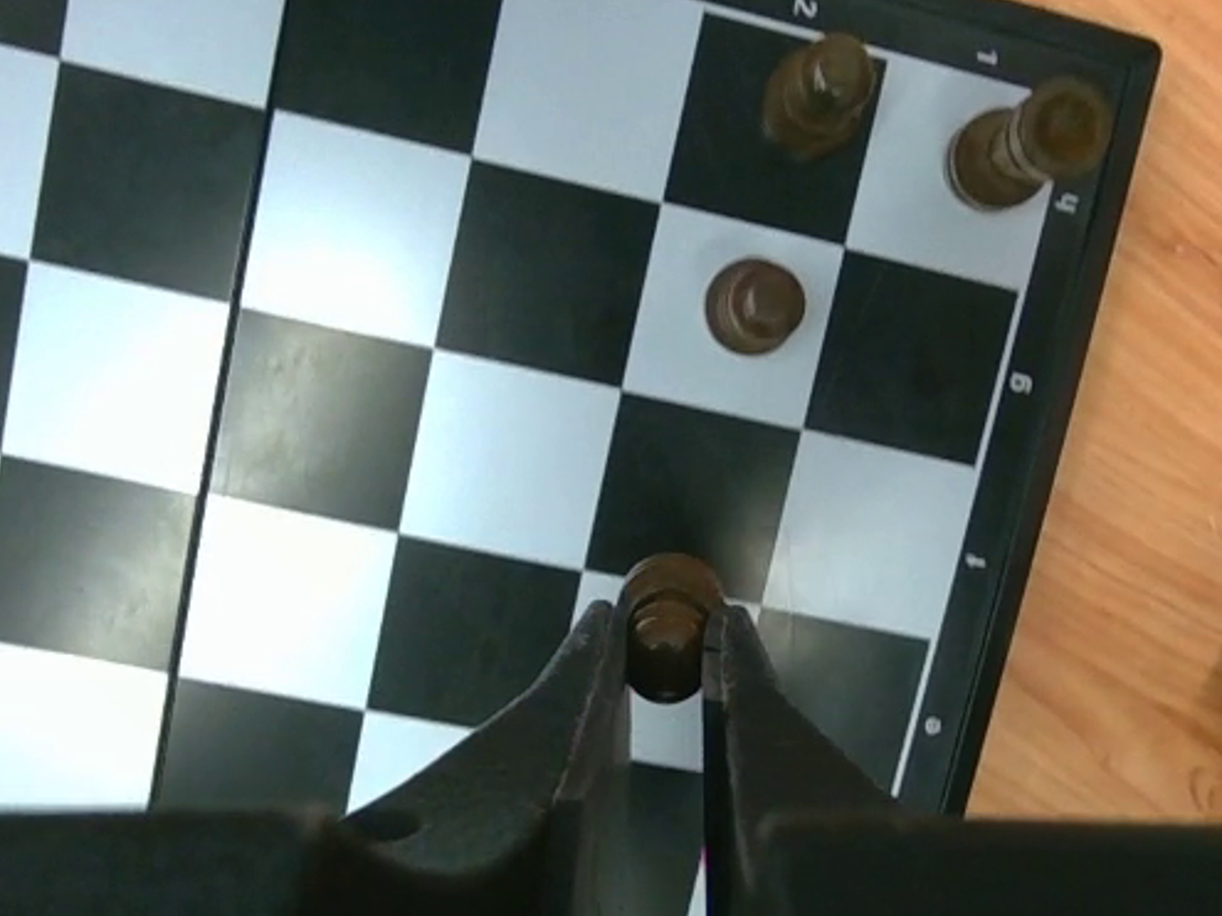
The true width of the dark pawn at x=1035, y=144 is 1.1 centimetres.
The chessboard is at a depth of 16.9 centimetres.
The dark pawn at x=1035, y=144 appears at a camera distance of 14.9 centimetres.
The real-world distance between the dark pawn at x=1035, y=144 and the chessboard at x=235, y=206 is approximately 12.3 centimetres.
